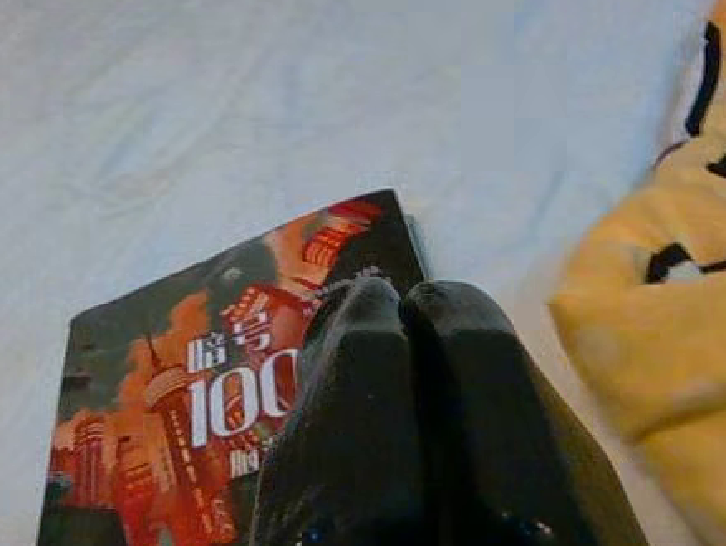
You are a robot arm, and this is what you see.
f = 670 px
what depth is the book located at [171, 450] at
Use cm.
21.4 cm, roughly.
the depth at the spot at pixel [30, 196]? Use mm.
371 mm, roughly.
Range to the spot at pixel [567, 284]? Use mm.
Depth: 178 mm.
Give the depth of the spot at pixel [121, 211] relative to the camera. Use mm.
329 mm, roughly.
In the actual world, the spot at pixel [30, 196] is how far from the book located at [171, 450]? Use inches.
Around 8.8 in.
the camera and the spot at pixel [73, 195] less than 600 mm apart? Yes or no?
Yes
